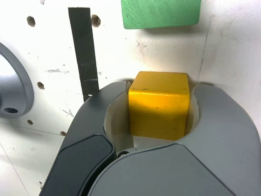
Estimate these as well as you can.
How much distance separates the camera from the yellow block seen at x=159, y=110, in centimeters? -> 11
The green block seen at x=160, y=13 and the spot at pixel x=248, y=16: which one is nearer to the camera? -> green block seen at x=160, y=13
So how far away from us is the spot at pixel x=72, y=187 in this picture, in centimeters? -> 6
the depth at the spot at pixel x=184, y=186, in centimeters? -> 5
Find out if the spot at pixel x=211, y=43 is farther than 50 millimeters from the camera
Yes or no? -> yes
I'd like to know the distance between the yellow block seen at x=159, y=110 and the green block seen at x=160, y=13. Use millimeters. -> 59
